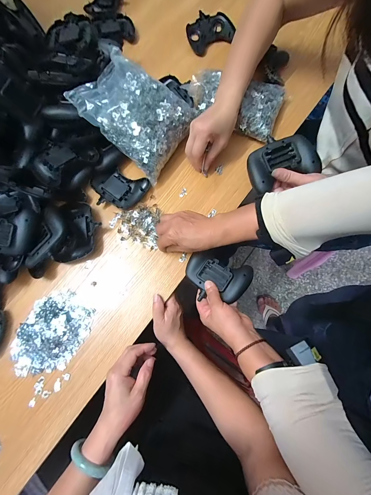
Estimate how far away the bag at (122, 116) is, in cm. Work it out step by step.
Edges: (64, 93), (157, 181)
Physical span ≈ 25.3 cm
Span in pixels = sqrt((157 - 64)^2 + (181 - 93)^2) = 128 px
Focal length ≈ 220 px
Depth = focal length * physical span / span in pixels = 220 * 25.3 / 128 = 43.5 cm
